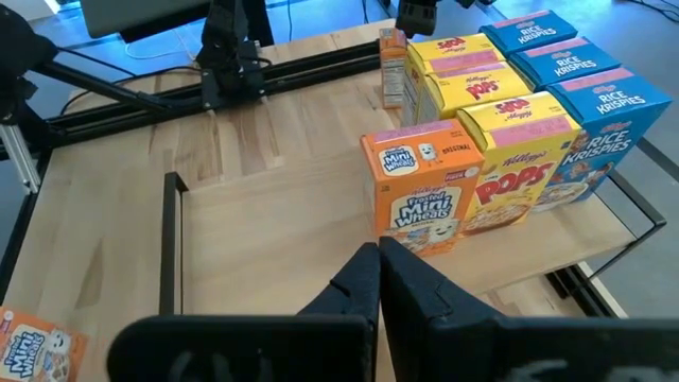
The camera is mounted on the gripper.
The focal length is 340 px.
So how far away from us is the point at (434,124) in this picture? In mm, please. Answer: It's about 235mm away.
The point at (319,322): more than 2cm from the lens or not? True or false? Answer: true
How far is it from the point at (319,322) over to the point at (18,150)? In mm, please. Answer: I'd say 782mm.
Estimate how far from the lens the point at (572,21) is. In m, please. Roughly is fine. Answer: 2.62m or so.
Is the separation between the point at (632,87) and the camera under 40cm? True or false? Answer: true
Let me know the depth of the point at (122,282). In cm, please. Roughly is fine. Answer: It's about 47cm away.
